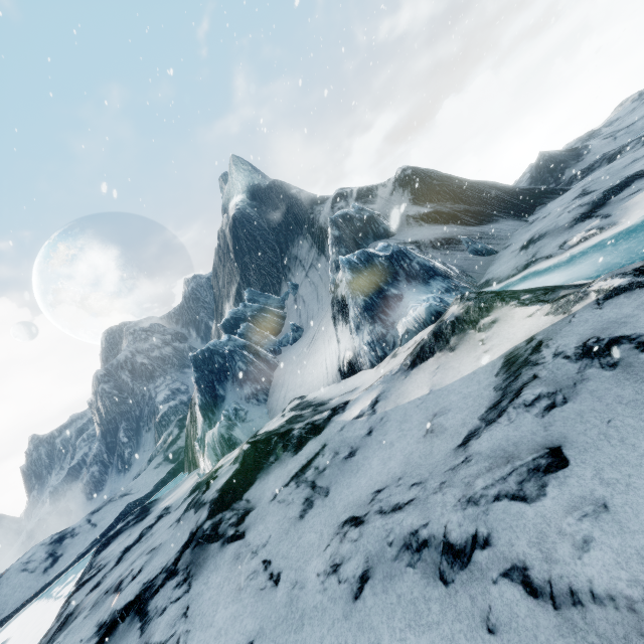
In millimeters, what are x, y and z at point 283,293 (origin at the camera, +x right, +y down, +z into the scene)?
(-4403, -3259, 36594)

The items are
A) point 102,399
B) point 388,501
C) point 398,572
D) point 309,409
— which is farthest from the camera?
point 102,399

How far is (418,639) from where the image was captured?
335cm

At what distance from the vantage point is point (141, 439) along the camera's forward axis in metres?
55.4

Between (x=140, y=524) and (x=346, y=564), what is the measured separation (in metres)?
20.3

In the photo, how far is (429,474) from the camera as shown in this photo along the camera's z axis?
542 cm

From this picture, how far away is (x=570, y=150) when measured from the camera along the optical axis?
1348 inches

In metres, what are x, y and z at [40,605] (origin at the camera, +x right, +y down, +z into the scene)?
(-18.49, 18.62, 21.17)

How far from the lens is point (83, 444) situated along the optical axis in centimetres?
6788

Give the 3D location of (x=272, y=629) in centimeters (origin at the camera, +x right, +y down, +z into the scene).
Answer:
(-72, 444, 465)

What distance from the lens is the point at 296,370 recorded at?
73.0 feet

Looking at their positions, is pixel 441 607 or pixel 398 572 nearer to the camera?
pixel 441 607

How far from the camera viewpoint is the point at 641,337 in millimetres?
4441

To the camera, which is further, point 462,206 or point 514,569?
point 462,206

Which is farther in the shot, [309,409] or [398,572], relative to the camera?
[309,409]

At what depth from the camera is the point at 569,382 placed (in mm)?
4770

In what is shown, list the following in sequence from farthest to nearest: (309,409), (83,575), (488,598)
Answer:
(83,575)
(309,409)
(488,598)

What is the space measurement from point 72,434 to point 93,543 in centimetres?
6819

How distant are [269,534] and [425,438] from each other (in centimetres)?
405

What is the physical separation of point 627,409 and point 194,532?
10.1m

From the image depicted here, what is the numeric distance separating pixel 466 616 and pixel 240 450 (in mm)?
10286

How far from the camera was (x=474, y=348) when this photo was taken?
8.53m

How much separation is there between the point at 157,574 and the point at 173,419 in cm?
4654
